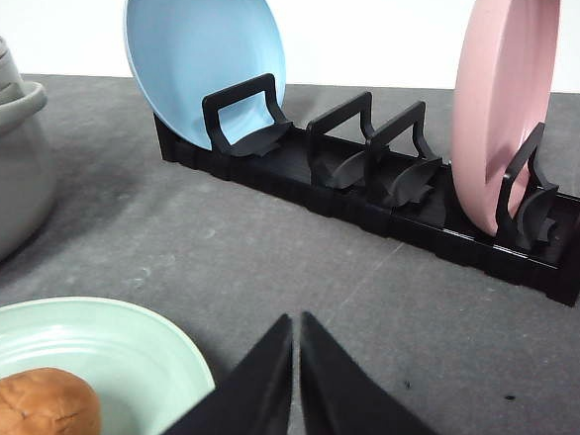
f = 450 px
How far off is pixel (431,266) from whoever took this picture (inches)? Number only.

13.0

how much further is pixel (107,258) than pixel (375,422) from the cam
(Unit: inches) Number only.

10.8

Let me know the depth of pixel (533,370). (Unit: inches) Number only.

9.9

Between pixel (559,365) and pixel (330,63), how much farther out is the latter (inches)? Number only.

17.3

